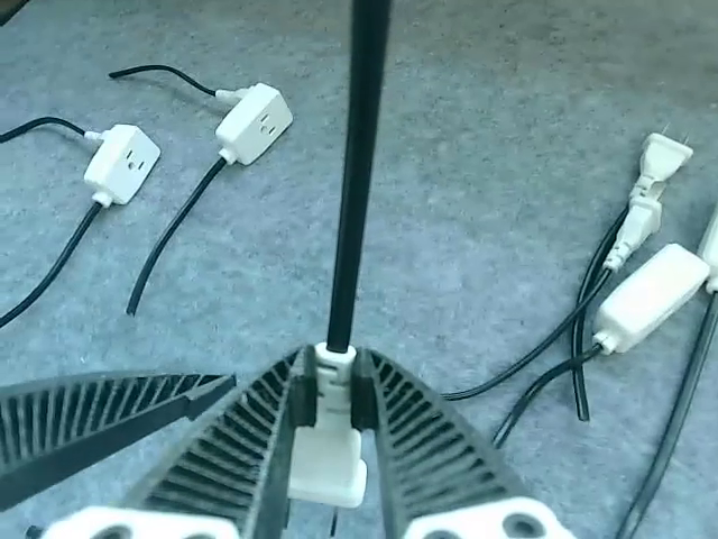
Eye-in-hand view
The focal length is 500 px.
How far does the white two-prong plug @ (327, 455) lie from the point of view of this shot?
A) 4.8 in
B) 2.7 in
A
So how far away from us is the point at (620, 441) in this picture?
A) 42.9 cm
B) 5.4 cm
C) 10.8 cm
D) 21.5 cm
D
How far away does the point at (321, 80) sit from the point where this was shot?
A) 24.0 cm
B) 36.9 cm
B
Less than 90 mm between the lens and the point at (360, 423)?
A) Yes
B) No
B
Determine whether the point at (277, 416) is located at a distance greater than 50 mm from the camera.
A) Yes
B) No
A
